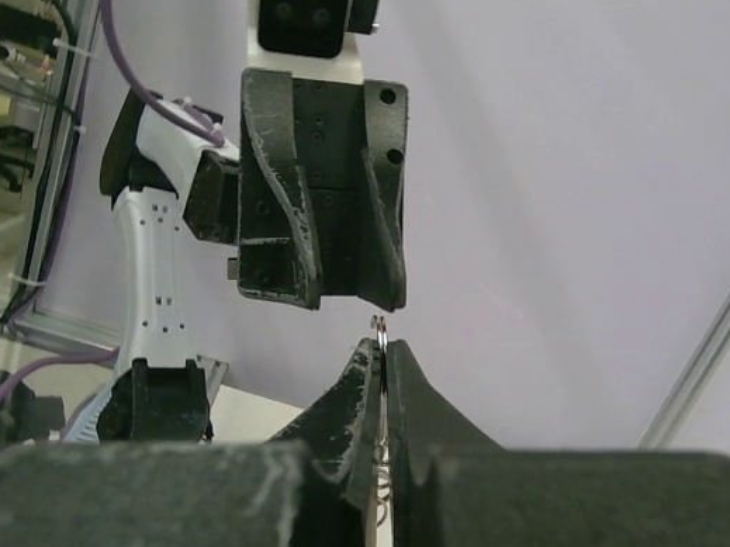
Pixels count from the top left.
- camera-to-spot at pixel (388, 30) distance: 71.4 cm
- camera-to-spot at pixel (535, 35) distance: 71.8 cm
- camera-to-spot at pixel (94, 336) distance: 78.7 cm
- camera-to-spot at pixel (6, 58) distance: 67.7 cm
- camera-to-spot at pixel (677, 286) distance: 83.4 cm
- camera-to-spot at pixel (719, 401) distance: 83.7 cm
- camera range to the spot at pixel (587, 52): 72.5 cm
